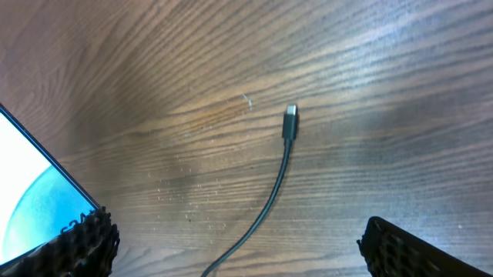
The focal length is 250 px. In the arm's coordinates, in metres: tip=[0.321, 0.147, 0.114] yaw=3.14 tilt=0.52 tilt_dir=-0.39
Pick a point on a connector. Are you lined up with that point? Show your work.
Connector: pixel (290, 124)
Going straight down, the gripper lands at: (317, 149)
Error right in the picture ≈ -0.021 m
Error up in the picture ≈ 0.020 m
Picture right, in the arm's axes = (cos(yaw), sin(yaw)) = (cos(3.14), sin(3.14)) = (-1.000, 0.002)
Picture up, in the arm's axes = (-sin(yaw), cos(yaw)) = (-0.002, -1.000)
Move = error right × picture right + error up × picture up = -0.021 × (-1.000, 0.002) + 0.020 × (-0.002, -1.000) = (0.021, -0.020) m
New position = tip + move = (0.321, 0.147) + (0.021, -0.020) = (0.342, 0.127) m
Length of the move = √(0.021² + (-0.020)²) = 0.029 m
Lined up (within 0.02 m)? 0.029 ≥ 0.02, so no
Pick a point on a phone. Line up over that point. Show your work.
Phone: pixel (45, 200)
Going straight down, the gripper lands at: (317, 149)
Error right in the picture ≈ -0.157 m
Error up in the picture ≈ -0.027 m
Picture right, in the arm's axes = (cos(yaw), sin(yaw)) = (cos(3.14), sin(3.14)) = (-1.000, 0.002)
Picture up, in the arm's axes = (-sin(yaw), cos(yaw)) = (-0.002, -1.000)
Move = error right × picture right + error up × picture up = -0.157 × (-1.000, 0.002) + (-0.027) × (-0.002, -1.000) = (0.157, 0.027) m
New position = tip + move = (0.321, 0.147) + (0.157, 0.027) = (0.478, 0.174) m
Length of the move = √(0.157² + 0.027²) = 0.159 m
Lined up already (within 0.02 m)? 0.159 ≥ 0.02, so no
